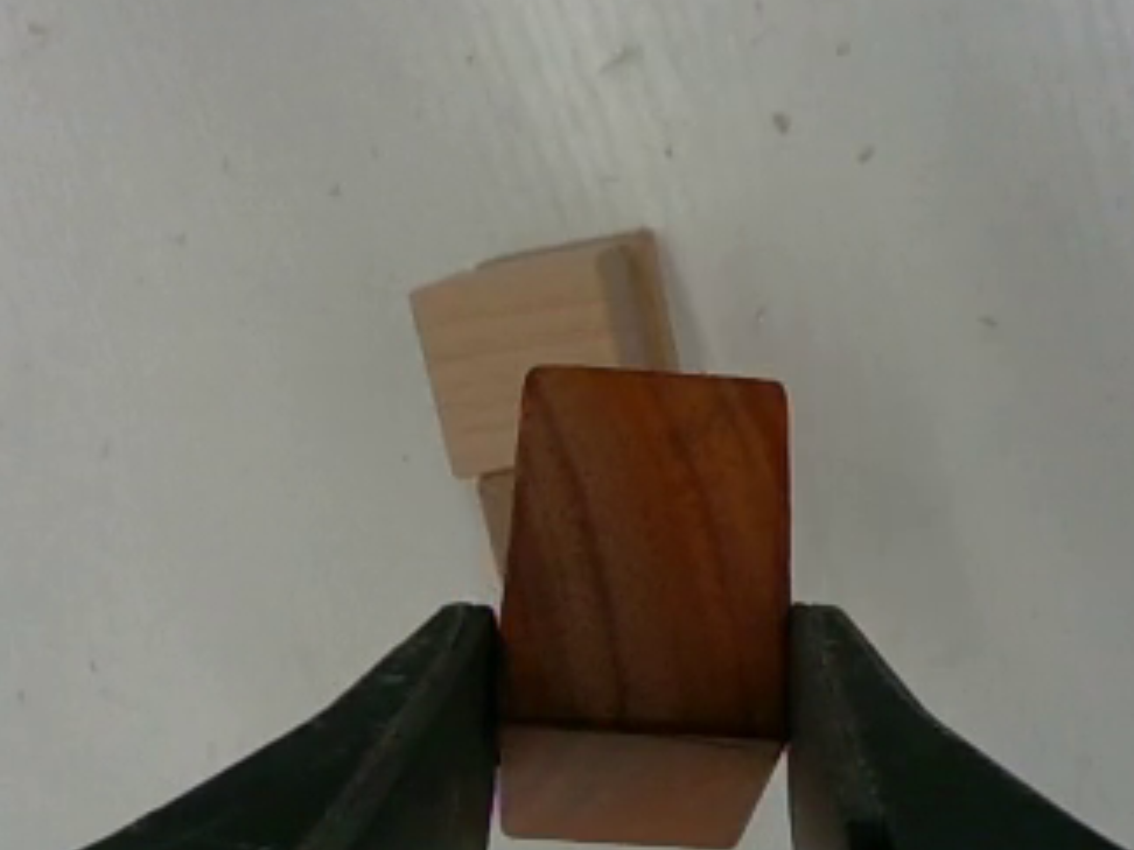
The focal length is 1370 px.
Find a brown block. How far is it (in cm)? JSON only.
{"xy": [649, 578], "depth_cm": 15.3}
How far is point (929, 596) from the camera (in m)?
0.258
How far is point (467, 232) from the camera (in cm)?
25.0
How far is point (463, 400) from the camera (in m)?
0.211
